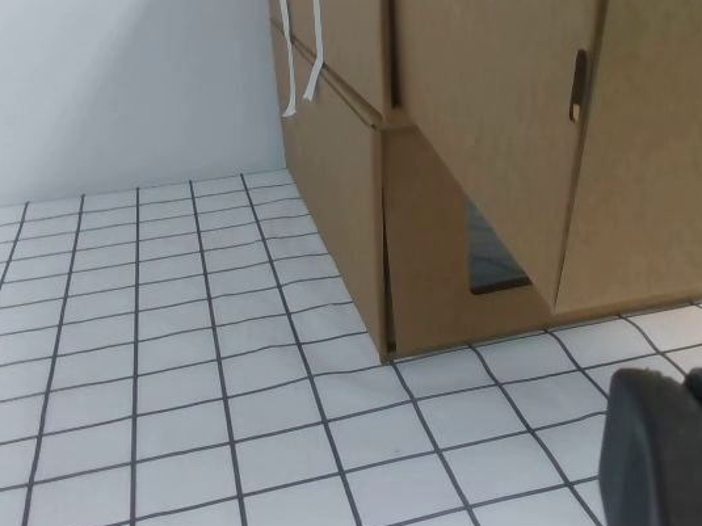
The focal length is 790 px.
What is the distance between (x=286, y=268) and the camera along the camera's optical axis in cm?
56.4

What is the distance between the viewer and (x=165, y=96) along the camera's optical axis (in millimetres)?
687

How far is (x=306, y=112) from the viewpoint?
1.888ft

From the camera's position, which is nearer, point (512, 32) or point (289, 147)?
point (512, 32)

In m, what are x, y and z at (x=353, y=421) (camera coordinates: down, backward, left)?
(0.081, -0.406, -0.001)

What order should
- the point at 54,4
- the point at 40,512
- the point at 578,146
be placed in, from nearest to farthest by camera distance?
the point at 578,146, the point at 40,512, the point at 54,4

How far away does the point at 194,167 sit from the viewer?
0.72 meters

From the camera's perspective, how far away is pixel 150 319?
1.681 ft

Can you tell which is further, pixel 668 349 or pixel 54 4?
pixel 54 4

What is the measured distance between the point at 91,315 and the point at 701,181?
0.40m

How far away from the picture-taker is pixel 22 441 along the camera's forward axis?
410 millimetres

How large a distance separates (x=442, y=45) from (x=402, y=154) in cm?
8.7

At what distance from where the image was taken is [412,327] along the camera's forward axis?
1.452ft

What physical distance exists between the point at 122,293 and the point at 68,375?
0.315ft

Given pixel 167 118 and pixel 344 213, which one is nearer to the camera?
pixel 344 213

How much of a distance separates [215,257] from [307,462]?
0.796 feet

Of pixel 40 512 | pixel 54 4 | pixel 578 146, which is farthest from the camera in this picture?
pixel 54 4

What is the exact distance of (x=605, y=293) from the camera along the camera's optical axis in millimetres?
255

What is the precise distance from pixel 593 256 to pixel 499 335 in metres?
0.22

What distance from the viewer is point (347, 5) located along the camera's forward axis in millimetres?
423

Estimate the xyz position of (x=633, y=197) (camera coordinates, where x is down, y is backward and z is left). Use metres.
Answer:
(-0.019, -0.236, -0.084)

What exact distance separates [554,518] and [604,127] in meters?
0.19

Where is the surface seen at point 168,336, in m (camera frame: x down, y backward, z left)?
(0.045, -0.492, 0.112)
